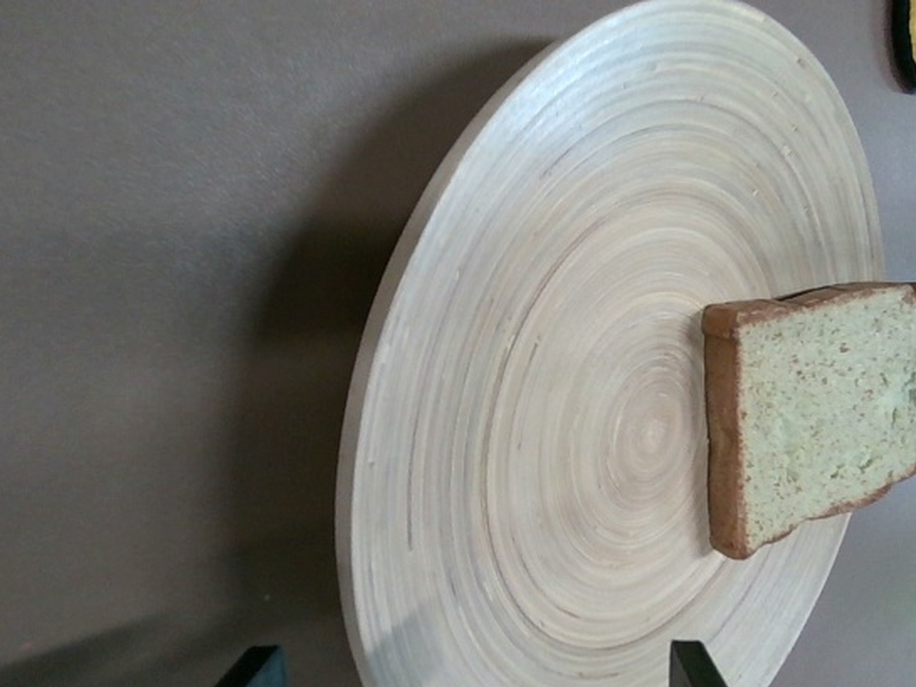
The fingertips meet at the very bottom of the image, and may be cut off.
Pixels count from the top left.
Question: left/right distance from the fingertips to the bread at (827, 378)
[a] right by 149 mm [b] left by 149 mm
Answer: a

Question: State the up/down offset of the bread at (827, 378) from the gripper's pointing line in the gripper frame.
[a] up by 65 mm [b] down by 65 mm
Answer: a

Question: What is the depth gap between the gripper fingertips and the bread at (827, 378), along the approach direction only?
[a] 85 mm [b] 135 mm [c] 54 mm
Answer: b

